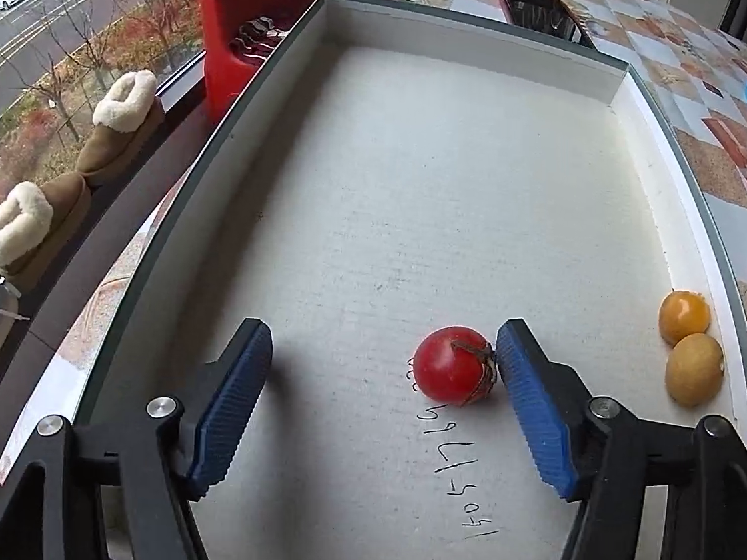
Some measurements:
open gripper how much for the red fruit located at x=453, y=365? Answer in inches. about 1.0 in
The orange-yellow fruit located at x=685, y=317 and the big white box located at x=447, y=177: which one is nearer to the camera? the orange-yellow fruit
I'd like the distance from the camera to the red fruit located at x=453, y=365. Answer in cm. about 10.9 cm
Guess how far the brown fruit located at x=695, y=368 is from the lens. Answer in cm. about 10.7 cm
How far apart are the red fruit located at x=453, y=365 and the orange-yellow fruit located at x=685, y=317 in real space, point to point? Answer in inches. about 3.9 in
